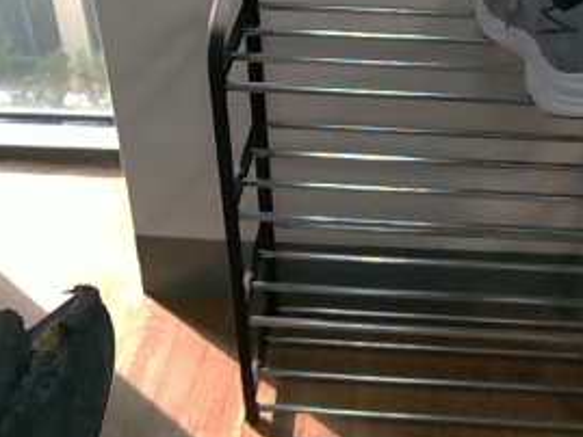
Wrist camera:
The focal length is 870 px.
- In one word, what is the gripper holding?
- Nothing
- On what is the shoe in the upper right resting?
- On the shoe rack
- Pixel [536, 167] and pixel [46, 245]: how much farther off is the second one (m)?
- 0.389 m
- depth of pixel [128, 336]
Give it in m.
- 1.224 m
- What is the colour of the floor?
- Warm brown
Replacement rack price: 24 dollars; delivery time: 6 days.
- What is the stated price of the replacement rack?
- The stated price of the replacement rack is 24 dollars.
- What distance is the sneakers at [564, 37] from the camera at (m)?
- 0.732 m
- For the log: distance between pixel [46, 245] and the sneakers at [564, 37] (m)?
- 0.937 m
